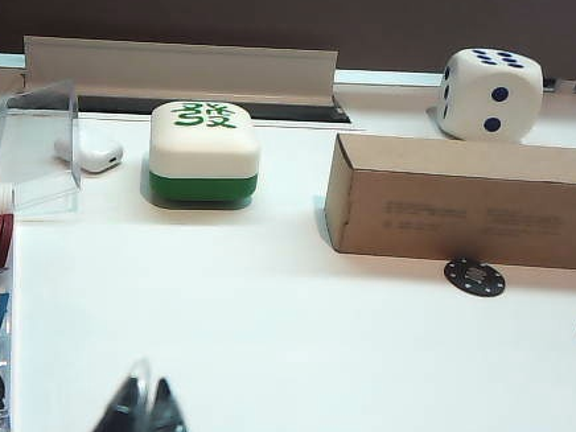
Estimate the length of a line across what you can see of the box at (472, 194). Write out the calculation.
Physical size ≈ 8.3 cm
Endpoints: (468, 257), (476, 143)
Size in pixels = √((476 - 468)² + (257 - 143)²) = 114 px
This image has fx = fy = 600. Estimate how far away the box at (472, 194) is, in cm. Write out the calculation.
Distance from the camera = focal length × physical size / size in pixels = 600 × 8.3 / 114 = 43.7 cm
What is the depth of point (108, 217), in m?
0.454
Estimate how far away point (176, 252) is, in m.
0.417
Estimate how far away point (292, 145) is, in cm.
59.3
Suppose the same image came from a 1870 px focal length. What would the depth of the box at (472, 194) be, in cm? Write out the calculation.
Distance from the camera = focal length × physical size / size in pixels = 1870 × 8.3 / 114 = 136.1 cm
